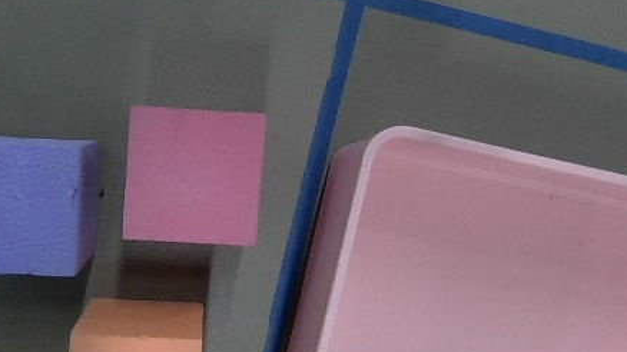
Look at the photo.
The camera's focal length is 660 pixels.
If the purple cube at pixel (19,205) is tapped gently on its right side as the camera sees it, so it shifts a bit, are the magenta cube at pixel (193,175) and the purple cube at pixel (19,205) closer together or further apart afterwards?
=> further apart
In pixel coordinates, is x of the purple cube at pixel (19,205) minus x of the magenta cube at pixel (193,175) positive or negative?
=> negative
